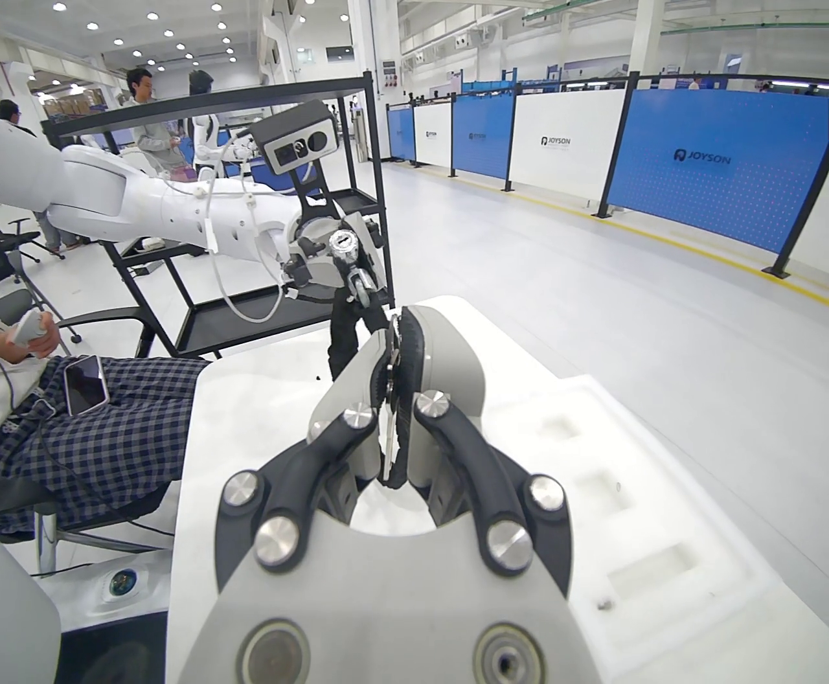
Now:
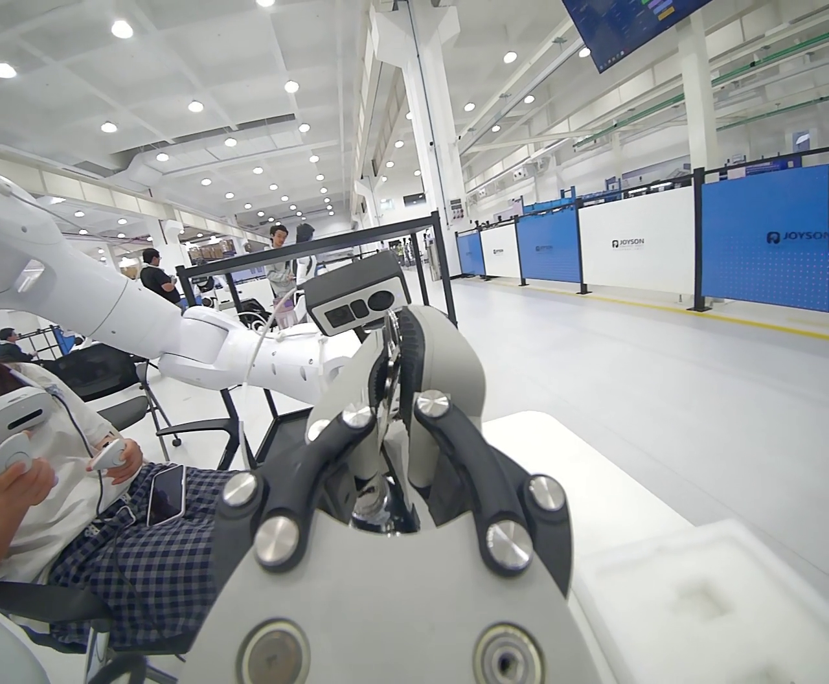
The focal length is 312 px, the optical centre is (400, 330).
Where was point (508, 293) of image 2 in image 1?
[436, 183]
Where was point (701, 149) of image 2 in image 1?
[641, 51]
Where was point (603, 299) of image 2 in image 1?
[524, 198]
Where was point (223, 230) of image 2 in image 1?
[86, 75]
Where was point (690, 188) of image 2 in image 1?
[622, 91]
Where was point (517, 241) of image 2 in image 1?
[451, 125]
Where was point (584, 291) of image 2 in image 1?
[508, 189]
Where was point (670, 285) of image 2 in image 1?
[582, 190]
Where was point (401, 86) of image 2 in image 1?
out of view
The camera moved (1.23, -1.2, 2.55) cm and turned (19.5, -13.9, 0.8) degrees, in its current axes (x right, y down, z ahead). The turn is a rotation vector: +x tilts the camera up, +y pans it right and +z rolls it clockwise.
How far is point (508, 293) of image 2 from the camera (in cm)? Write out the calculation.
In image 1: (436, 183)
Lens distortion: small
With the camera's turn undone = (436, 183) rotated by (-19.5, 13.9, -0.8) degrees = (508, 294)
Shift in y = 294 - 293 = 1 px, too small to triangulate
Depth ~ 506.8 cm
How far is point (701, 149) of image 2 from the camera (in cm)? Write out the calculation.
In image 1: (641, 51)
Lens distortion: too large to triangulate
Depth ~ 283.9 cm
